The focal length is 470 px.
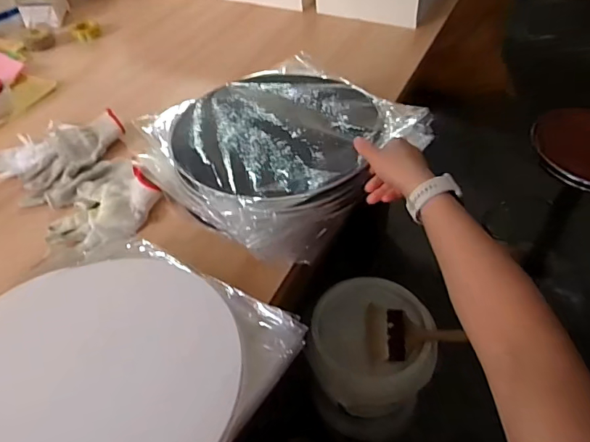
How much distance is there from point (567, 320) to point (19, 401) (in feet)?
5.533

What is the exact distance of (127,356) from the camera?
51.6cm

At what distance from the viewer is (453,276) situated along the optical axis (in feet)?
1.535

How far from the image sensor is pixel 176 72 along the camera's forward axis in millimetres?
1051

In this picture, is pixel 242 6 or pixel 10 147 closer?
pixel 10 147

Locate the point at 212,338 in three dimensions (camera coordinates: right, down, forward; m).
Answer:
(-0.091, 0.129, 0.523)

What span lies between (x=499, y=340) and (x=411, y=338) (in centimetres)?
54.5

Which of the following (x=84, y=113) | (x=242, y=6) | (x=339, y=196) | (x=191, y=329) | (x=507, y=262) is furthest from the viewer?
(x=242, y=6)

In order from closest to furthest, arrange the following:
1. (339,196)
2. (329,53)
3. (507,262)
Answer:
(507,262)
(339,196)
(329,53)

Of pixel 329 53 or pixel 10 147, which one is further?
pixel 329 53

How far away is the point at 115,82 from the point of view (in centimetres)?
103.5

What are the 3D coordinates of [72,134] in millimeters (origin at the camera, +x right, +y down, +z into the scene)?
(-385, -150, 818)

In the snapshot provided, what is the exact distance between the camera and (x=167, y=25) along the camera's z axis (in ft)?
3.922

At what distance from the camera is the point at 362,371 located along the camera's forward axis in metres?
0.944

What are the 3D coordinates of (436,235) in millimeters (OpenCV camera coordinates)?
(147, 15, 491)

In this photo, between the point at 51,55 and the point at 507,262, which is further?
the point at 51,55

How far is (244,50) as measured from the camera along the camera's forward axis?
1.076 meters

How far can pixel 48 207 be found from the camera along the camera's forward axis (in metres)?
0.738

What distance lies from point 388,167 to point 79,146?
546mm

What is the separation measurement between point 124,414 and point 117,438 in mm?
23

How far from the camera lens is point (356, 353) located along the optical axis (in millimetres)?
955

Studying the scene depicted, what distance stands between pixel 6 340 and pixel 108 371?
0.389 feet

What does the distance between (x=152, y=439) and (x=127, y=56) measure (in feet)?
2.986
